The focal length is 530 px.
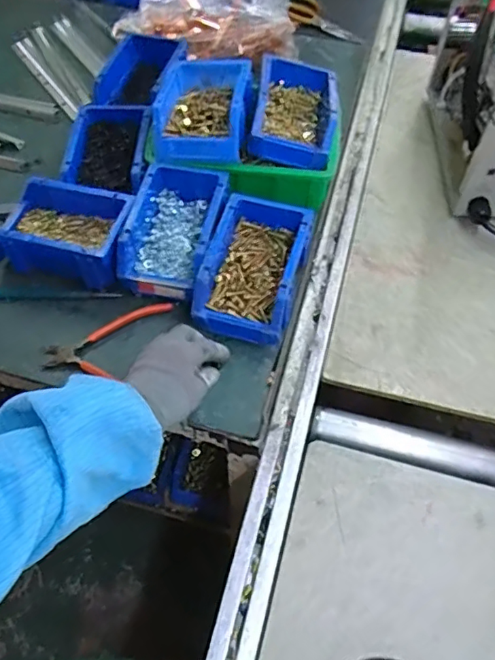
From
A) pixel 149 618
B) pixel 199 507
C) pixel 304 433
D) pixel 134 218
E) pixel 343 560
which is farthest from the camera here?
pixel 149 618

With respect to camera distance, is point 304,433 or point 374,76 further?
point 374,76

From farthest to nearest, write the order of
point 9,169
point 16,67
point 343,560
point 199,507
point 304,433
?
point 16,67
point 199,507
point 9,169
point 304,433
point 343,560

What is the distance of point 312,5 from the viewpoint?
1026mm

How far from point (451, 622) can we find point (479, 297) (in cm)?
37.3

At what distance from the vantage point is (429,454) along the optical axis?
1.874 ft

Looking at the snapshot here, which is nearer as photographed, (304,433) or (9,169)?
(304,433)

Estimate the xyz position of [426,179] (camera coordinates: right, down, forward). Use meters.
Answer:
(0.263, -0.220, 0.776)

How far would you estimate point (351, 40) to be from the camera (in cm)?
93.8

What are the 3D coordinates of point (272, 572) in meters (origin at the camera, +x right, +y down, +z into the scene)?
(0.023, 0.227, 0.494)

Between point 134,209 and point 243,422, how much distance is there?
0.955 feet

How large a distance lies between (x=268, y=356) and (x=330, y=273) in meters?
0.16

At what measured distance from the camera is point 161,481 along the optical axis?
898 mm

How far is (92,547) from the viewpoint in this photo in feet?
3.92

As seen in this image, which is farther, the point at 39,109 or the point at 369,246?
the point at 39,109

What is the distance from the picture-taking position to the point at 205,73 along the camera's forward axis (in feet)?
2.30

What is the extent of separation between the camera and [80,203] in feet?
2.17

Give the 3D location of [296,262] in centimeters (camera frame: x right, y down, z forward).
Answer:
(5.5, -7.5, 58.7)

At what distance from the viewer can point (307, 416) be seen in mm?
581

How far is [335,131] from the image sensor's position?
0.64 m

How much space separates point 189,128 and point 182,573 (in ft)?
3.05

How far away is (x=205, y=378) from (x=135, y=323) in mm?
127

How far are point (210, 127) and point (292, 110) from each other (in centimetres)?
12.2
